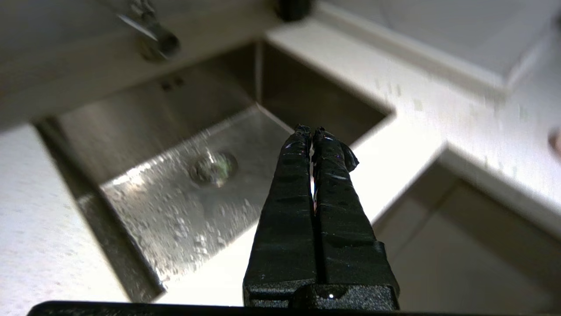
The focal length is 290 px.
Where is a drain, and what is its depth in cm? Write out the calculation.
Pixel: (215, 166)
Edge pixels: (192, 165), (235, 171)
Apparent span = sqrt((235 - 192)^2 + (171 - 165)^2) = 43 px
Physical span: about 10.9 cm
Depth = focal length * physical span / apparent span = 290 * 10.9 / 43 = 73.5 cm
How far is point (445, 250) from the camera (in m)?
0.59
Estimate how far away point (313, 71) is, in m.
0.64
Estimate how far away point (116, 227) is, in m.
0.59
